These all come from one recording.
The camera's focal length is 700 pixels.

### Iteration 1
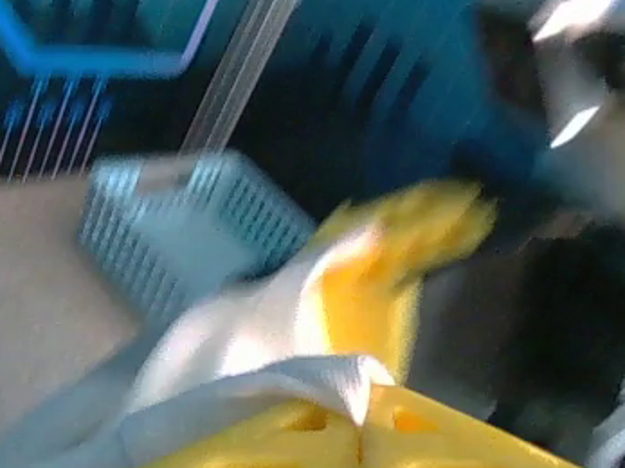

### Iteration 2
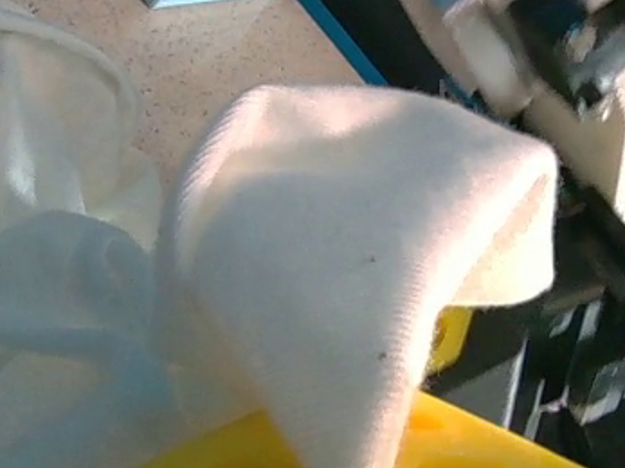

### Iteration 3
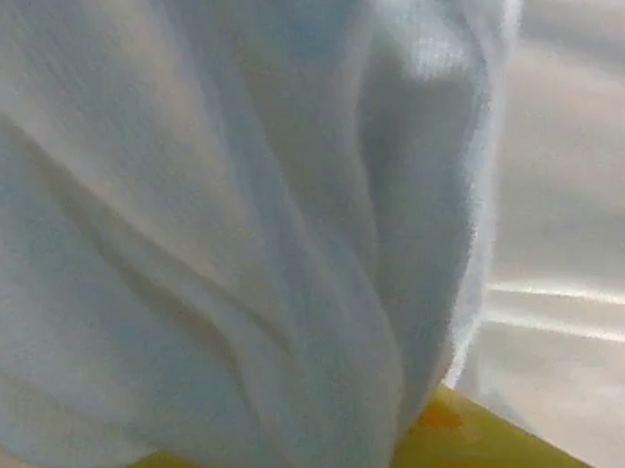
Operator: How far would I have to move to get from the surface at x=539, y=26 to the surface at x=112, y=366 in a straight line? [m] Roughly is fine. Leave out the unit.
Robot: 0.17
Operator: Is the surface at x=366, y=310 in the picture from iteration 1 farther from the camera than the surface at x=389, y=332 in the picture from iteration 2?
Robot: yep
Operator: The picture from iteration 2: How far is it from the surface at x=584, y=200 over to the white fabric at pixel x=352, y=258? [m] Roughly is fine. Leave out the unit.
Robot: 0.12
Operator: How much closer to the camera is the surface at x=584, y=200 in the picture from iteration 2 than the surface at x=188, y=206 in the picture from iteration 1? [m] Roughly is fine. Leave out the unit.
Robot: 0.66
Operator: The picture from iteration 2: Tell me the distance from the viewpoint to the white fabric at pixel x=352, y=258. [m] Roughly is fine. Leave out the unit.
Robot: 0.07
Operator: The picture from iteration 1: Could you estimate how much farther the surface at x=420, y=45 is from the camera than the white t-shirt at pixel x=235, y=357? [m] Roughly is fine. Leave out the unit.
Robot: 0.57
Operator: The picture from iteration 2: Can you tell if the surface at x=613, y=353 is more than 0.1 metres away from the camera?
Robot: yep
